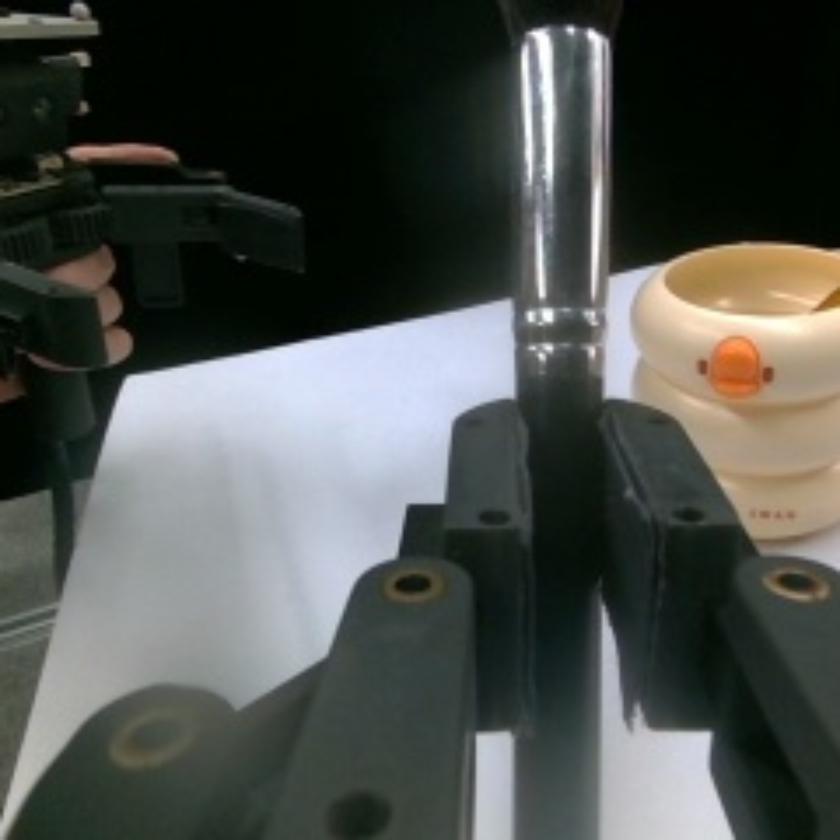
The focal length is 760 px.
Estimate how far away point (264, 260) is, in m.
0.307
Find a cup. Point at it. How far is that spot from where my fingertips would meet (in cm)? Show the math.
Where the fingertips would meet: pixel (553, 463), depth ≈ 11.2 cm
Cup: pixel (757, 369), depth ≈ 26.5 cm
Ahead = object depth - fingertip depth = 26.5 - 11.2 = 15.3 cm
Right of the fingertips ≈ 8.4 cm
Down from the fingertips ≈ -2.4 cm
Straight-line distance = sqrt(ahead^2 + right^2 + down^2) = sqrt(15.3^2 + 8.4^2 + (-2.4)^2) = 17.6 cm
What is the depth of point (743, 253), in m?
0.333
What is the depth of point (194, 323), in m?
0.860
